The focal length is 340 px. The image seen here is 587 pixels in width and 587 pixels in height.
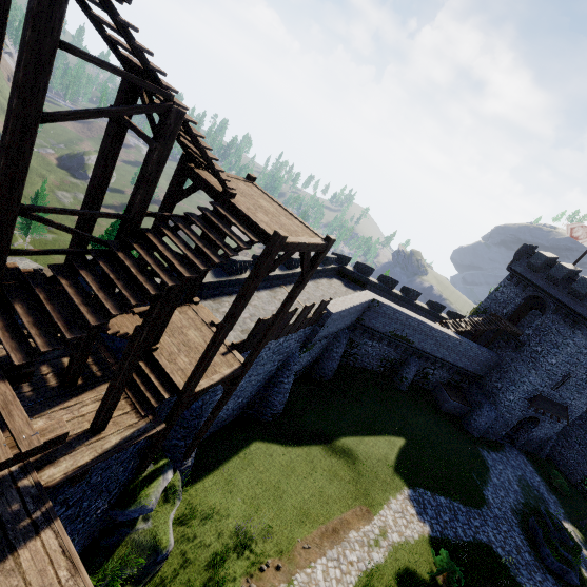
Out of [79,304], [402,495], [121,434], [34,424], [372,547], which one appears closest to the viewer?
[79,304]

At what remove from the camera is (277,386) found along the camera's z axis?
2224cm

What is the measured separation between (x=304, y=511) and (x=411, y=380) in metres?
18.5

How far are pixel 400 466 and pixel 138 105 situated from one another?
2542 centimetres

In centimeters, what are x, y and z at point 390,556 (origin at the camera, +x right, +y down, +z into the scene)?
(483, 1310, 1742)

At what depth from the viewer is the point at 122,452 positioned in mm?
10328

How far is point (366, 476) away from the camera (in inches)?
859

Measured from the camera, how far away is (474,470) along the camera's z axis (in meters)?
27.7

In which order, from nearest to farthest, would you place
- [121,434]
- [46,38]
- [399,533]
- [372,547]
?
[46,38]
[121,434]
[372,547]
[399,533]

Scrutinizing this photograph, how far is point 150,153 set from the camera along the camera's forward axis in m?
6.61

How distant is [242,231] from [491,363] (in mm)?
34058

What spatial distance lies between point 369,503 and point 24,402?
18.6m

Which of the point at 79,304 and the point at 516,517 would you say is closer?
the point at 79,304

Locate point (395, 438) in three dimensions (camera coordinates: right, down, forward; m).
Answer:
(7.73, 10.95, 26.07)

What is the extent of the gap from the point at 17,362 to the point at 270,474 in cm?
1717

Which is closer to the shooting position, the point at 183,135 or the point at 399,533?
the point at 183,135

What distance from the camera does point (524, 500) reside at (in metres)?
28.4

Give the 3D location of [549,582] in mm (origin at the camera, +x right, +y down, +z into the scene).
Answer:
(15691, 17641, 21540)

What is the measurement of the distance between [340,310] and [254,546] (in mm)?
12953

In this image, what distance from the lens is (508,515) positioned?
82.9ft

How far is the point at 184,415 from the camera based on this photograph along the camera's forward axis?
47.9 ft

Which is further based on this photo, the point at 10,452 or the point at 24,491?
the point at 24,491

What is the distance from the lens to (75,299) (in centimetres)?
621
